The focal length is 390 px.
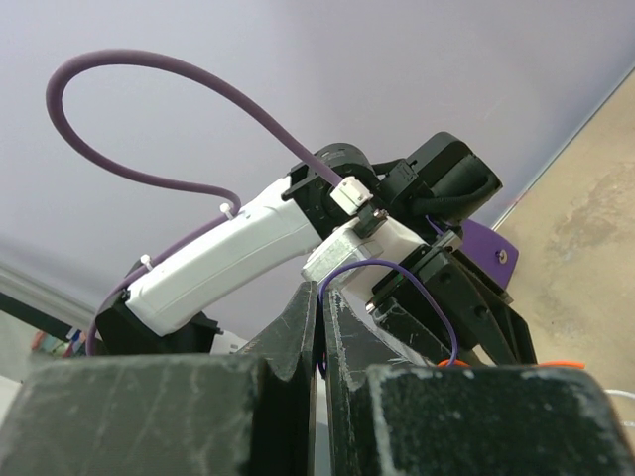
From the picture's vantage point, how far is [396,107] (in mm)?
643

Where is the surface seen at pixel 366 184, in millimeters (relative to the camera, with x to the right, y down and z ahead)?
(31, -45, 299)

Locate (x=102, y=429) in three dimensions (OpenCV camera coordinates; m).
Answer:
(-0.017, 0.014, 0.030)

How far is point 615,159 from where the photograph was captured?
21.64 inches

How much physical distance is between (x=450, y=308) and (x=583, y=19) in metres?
0.670

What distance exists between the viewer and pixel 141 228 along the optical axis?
2.128 feet

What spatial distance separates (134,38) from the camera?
1.817ft

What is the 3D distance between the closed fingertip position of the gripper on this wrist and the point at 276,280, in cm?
57.0

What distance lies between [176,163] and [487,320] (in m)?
0.539

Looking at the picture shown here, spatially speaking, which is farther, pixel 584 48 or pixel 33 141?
pixel 584 48

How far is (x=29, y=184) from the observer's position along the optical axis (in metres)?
0.601

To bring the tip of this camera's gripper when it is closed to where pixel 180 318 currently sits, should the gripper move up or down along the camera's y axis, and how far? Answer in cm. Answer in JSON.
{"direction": "down", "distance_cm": 5.0}

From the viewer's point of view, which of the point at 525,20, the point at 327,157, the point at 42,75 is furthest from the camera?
the point at 525,20

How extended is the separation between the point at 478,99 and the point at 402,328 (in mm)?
544

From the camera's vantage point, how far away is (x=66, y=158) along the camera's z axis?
595 mm

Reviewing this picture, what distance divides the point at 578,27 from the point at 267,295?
2.304 feet

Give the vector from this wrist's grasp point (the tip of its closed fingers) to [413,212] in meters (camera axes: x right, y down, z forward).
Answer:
(0.071, -0.043, 0.162)

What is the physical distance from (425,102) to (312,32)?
21.4 centimetres

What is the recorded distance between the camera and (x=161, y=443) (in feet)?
0.096

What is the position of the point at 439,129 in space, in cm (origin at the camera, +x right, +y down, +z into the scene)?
(19.4, -19.6, 66.5)

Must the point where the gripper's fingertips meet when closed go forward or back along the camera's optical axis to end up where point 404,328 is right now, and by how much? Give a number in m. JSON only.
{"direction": "forward", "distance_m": 0.109}

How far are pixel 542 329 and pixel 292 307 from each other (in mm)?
489

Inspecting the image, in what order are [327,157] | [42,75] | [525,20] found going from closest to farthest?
[327,157]
[42,75]
[525,20]

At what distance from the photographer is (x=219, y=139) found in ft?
2.029

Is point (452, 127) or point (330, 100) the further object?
point (452, 127)

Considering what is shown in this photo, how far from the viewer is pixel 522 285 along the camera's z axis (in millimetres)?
562

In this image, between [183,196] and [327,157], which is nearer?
[327,157]
